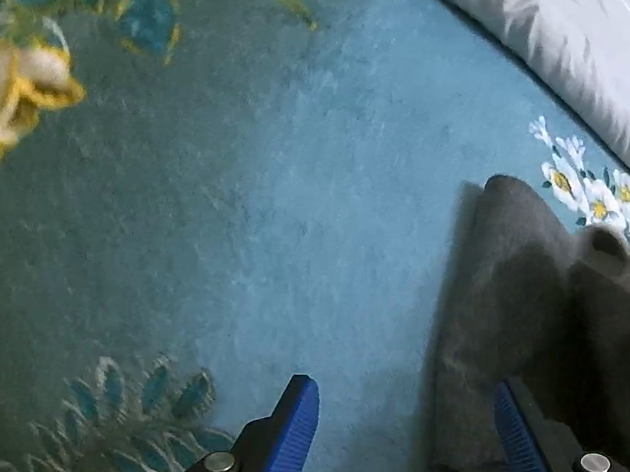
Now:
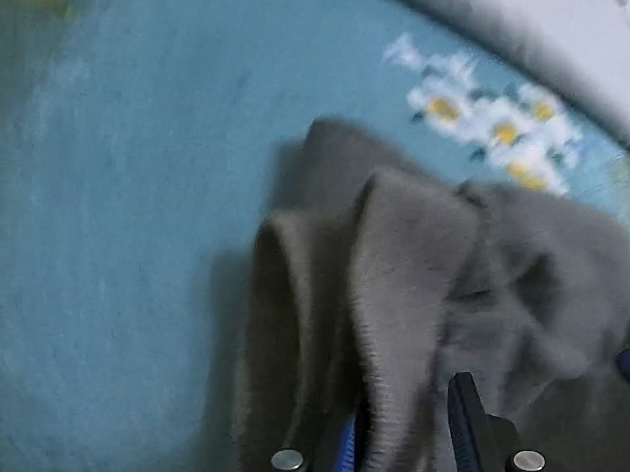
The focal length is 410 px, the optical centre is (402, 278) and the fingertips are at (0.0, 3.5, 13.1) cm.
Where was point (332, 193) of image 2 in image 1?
[511, 229]
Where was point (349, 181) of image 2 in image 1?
[521, 223]
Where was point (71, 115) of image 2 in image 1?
[323, 116]
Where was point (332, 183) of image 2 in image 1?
[511, 222]
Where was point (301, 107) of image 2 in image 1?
[478, 160]
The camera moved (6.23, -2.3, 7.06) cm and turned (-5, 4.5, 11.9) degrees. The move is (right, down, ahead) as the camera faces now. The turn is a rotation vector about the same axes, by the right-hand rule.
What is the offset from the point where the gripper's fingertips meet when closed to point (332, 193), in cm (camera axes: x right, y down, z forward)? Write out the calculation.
In image 1: (511, 229)
Lens distortion: small
Corrected for the turn = (511, 229) rotated by (5, -4.5, -11.9) degrees = (463, 175)
Parallax in x = 463 - 332 = 131 px
Pixels from centre = 463 - 402 = 61 px
Depth = (focal length * move right - pixels from centre * move ahead) / parallax = (410 * 6.23 - 61 * 7.06) / 131 = (2554.3 - 430.66) / 131 = 2123.64 / 131 = 16.2 cm
Right of the camera = (x - centre x) * depth / focal length = (332 - 402) * 16.2 / 410 = -2.8 cm
Down from the camera = (y - centre y) * depth / focal length = (193 - 278) * 16.2 / 410 = -3.4 cm
Offset = (right, down, depth) - fingertips = (-2.8, -3.4, 16.2) - (0.0, 3.5, 13.1) = (-2.8, -6.9, 3.1) cm
If I closed now, would that point be between the fingertips? no
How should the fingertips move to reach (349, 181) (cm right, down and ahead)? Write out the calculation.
In image 1: (521, 223)
Lens distortion: small
Corrected for the turn = (521, 223) rotated by (5, -4.5, -11.9) degrees = (471, 167)
Parallax in x = 471 - 349 = 122 px
Pixels from centre = 471 - 402 = 69 px
Depth = (focal length * move right - pixels from centre * move ahead) / parallax = (410 * 6.23 - 69 * 7.06) / 122 = (2554.3 - 487.14) / 122 = 2067.16 / 122 = 16.9 cm
Right of the camera = (x - centre x) * depth / focal length = (349 - 402) * 16.9 / 410 = -2.2 cm
Down from the camera = (y - centre y) * depth / focal length = (181 - 278) * 16.9 / 410 = -4.0 cm
Offset = (right, down, depth) - fingertips = (-2.2, -4.0, 16.9) - (0.0, 3.5, 13.1) = (-2.2, -7.5, 3.8) cm
If I closed now, would that point be between the fingertips? no
